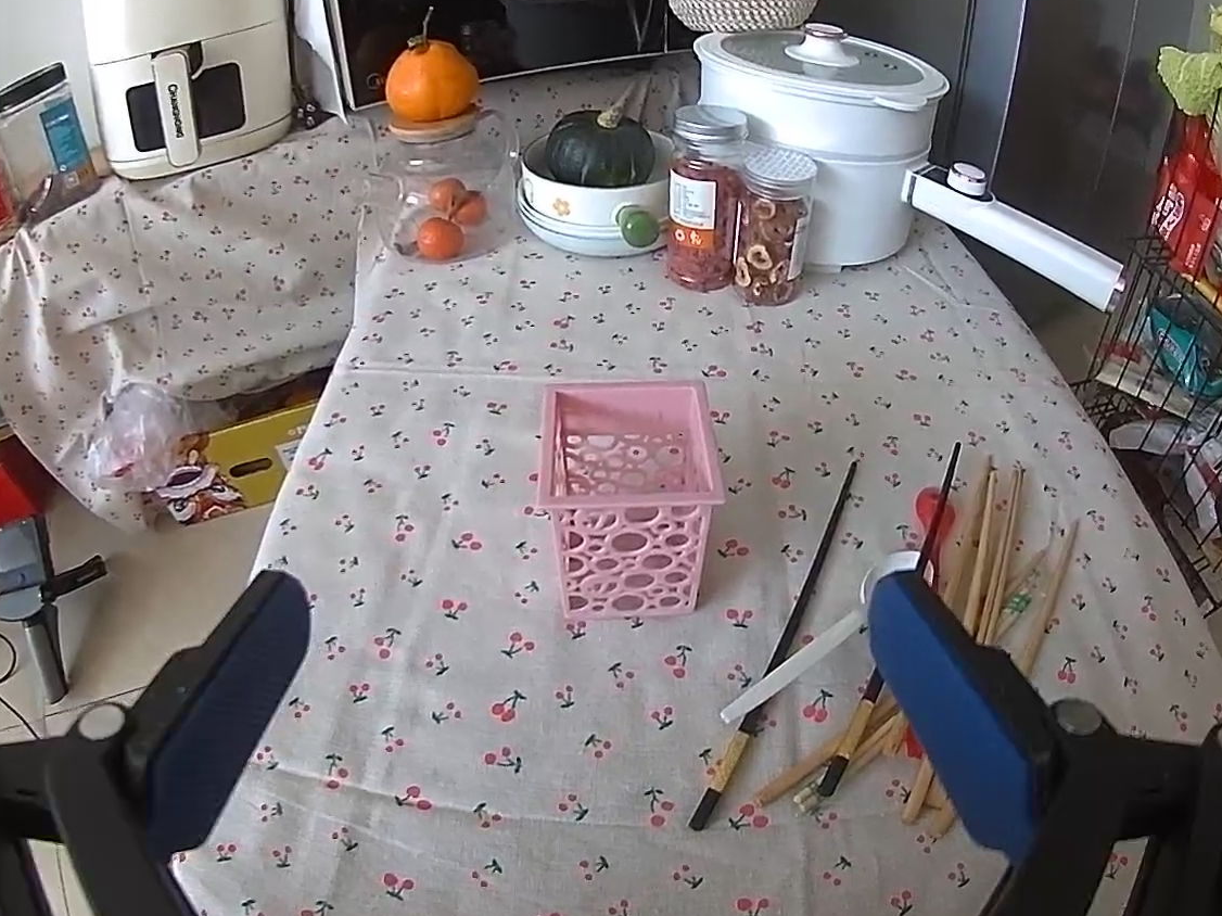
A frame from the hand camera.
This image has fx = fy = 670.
The span of the green squash from edge to edge is 0.098 m.
